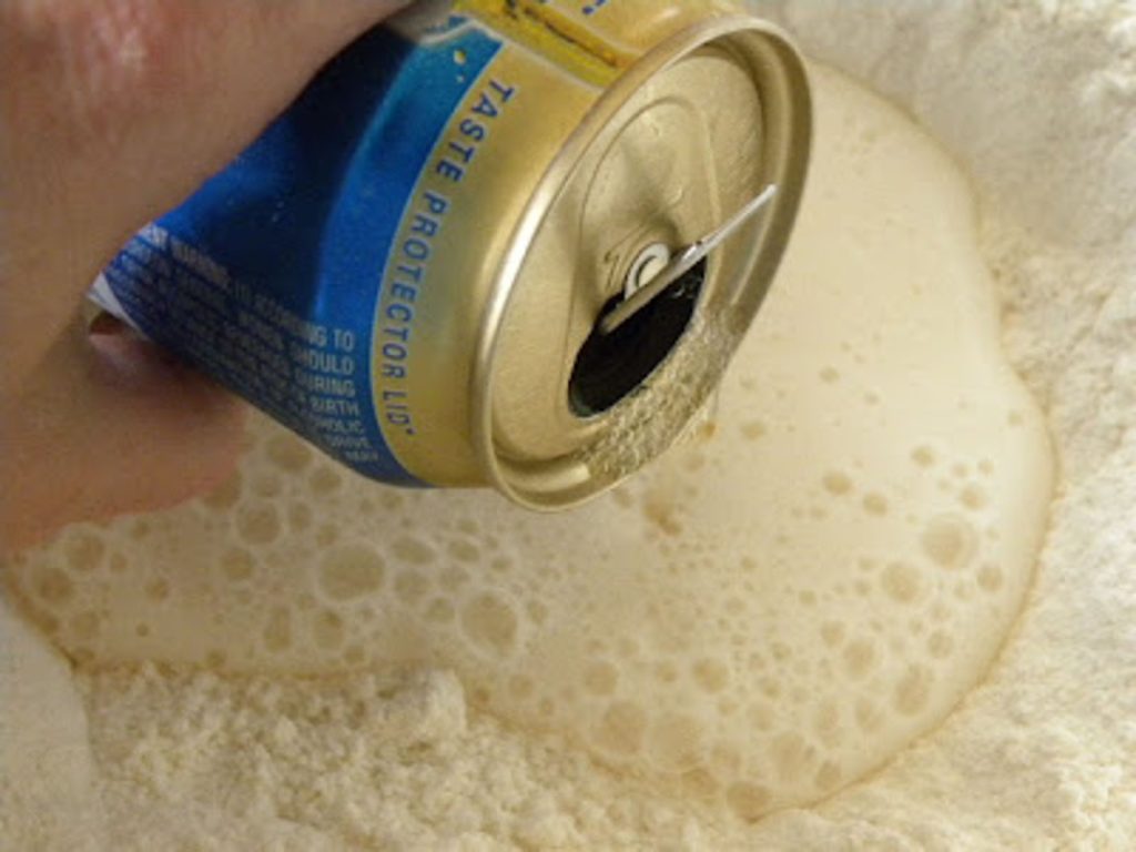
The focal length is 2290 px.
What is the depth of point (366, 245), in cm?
21.7
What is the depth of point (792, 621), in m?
0.285
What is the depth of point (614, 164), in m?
0.226
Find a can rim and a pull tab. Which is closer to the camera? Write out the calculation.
Can rim: at (553, 191), depth ≈ 21.1 cm
Pull tab: at (682, 263), depth ≈ 23.5 cm
Compare the depths: 21.1 < 23.5
Answer: can rim
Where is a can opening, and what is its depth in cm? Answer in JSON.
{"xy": [631, 345], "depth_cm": 25.0}
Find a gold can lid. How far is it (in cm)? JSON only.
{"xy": [641, 262], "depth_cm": 23.6}
